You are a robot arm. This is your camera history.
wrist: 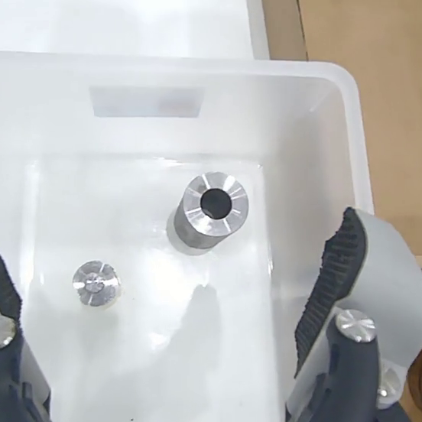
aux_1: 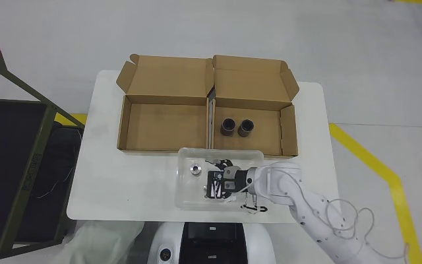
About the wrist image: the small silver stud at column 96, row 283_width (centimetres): 2
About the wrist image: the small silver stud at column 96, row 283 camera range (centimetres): 19
